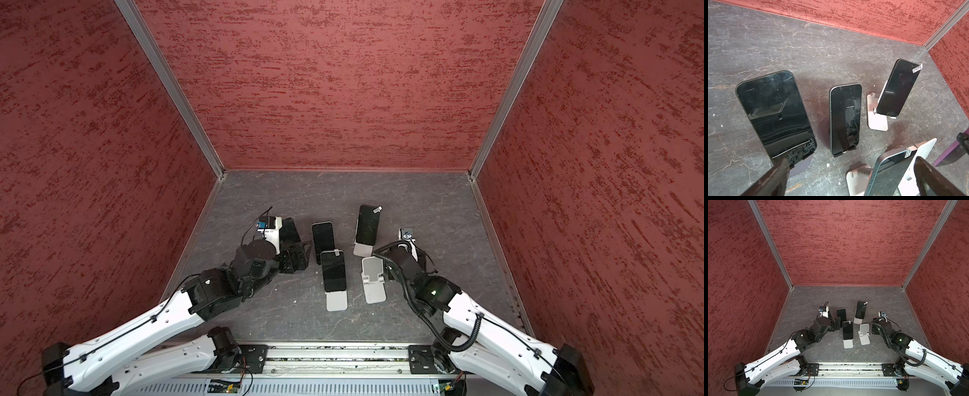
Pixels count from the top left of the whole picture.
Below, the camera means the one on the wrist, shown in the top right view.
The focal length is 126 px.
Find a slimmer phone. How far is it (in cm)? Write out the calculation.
Position in the image: (845, 116)
Edge pixels: (845, 84), (846, 151)
Apparent size = sqrt((846 - 845)**2 + (151 - 84)**2) = 67 px
Actual size ~ 14.6 cm
Depth = focal length * actual size / apparent size = 126 * 14.6 / 67 = 27.5 cm
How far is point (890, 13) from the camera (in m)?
0.59
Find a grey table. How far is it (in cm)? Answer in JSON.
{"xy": [731, 49], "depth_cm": 34.5}
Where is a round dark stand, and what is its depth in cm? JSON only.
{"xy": [803, 167], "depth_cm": 27.2}
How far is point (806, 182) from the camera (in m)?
0.26
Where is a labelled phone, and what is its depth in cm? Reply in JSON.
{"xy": [897, 87], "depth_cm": 32.4}
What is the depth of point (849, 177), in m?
0.29
